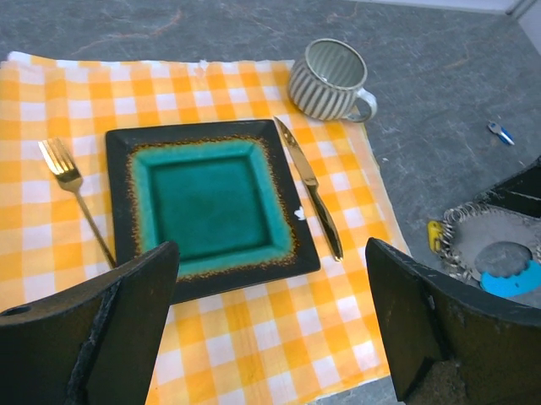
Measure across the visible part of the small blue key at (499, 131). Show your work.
True size: about 5.3 cm
Edges: (489, 123), (513, 143)
Size in the image = sqrt((513 - 489)^2 + (143 - 123)^2) = 31 px
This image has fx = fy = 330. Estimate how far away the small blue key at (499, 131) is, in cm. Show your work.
Depth = focal length * true size / size in the image = 330 * 5.3 / 31 = 56.4 cm
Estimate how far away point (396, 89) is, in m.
0.56
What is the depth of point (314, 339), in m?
0.35
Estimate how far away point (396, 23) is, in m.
0.63
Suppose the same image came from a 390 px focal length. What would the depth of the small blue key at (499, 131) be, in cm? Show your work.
Depth = focal length * true size / size in the image = 390 * 5.3 / 31 = 66.7 cm
